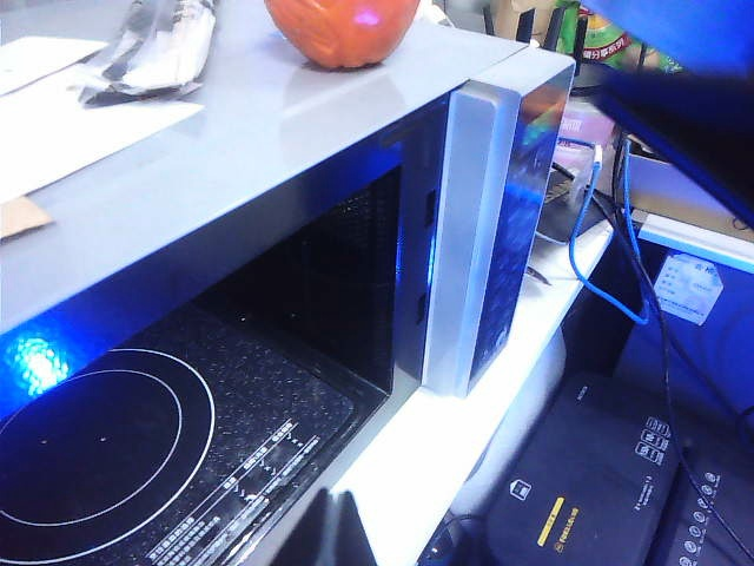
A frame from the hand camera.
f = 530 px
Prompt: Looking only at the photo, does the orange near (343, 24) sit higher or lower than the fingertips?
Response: Higher.

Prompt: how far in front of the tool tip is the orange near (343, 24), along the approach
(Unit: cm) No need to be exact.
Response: 20 centimeters.

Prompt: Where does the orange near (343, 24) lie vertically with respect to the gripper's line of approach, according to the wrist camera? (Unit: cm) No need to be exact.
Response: Up: 6 centimeters.

